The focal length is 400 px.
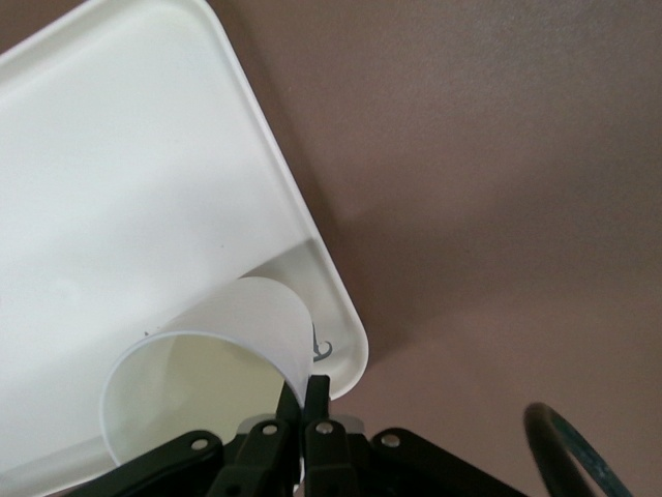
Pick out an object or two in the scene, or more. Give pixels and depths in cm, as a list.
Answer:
- tray (124, 155): 19.5 cm

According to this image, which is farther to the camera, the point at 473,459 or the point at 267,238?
the point at 473,459

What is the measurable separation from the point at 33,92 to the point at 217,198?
3.94 inches

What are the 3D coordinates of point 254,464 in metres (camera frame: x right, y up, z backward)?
(-0.019, -0.052, -0.096)

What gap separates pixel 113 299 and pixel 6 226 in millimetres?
66

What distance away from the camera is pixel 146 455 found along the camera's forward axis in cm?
10.5

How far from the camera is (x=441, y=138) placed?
18.4 cm

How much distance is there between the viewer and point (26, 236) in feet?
0.691

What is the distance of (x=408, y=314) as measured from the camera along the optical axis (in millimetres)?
209

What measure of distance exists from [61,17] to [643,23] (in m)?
0.254

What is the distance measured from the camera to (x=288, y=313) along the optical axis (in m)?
0.176

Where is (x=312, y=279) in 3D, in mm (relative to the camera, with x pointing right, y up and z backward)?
(-11, -15, -204)

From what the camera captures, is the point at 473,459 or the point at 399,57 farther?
the point at 473,459

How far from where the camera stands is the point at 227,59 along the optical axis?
0.179 meters

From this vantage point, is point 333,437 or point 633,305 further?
point 633,305

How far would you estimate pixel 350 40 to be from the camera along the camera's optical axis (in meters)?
0.176

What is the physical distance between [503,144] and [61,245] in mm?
229

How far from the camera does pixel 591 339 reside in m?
0.204
